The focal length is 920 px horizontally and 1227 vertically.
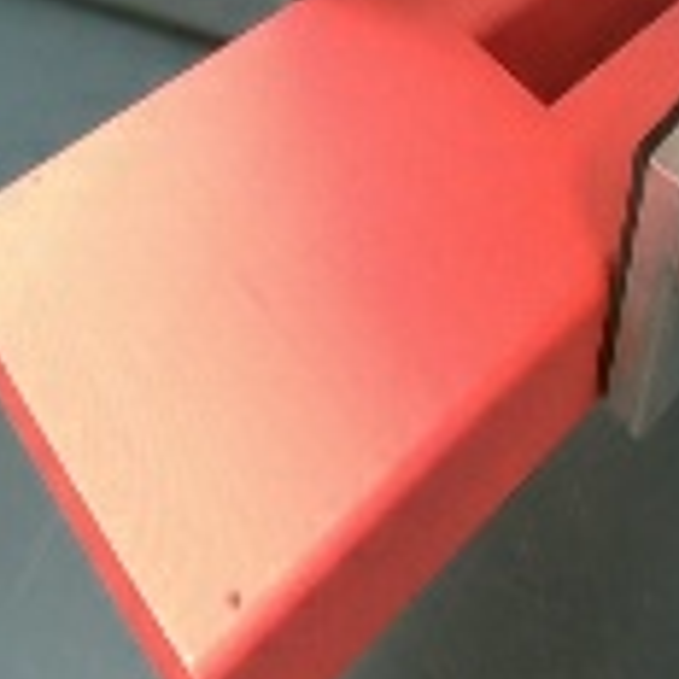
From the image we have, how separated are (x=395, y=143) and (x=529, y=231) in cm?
2.3

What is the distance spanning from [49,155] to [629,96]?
230mm

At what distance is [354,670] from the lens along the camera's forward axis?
0.220 m

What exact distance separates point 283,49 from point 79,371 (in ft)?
0.174

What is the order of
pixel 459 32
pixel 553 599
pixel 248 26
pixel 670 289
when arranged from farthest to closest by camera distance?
pixel 248 26
pixel 553 599
pixel 459 32
pixel 670 289

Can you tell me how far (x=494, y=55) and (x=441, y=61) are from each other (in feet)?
0.046

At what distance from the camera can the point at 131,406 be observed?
116 mm

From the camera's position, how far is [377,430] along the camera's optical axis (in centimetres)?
11.2

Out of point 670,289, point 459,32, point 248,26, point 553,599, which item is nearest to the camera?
point 670,289

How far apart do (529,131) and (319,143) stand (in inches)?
1.25

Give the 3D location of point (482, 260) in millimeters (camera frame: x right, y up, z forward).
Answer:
(20, 8, 125)

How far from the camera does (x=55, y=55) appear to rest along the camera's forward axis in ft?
1.133

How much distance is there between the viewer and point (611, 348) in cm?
13.2

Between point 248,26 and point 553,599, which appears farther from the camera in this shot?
point 248,26

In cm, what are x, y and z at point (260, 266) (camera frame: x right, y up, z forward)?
(-1.0, 0.7, 12.6)

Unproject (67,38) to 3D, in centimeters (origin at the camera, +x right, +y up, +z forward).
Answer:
(-9.9, 8.3, 35.0)

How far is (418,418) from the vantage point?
0.112 meters

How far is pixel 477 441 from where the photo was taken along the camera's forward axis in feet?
0.381

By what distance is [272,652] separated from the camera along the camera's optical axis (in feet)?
0.342

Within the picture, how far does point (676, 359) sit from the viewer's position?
12.4 cm

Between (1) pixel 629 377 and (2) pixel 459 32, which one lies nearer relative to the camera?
(1) pixel 629 377

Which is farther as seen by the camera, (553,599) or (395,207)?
(553,599)

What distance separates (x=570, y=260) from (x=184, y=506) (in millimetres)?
57
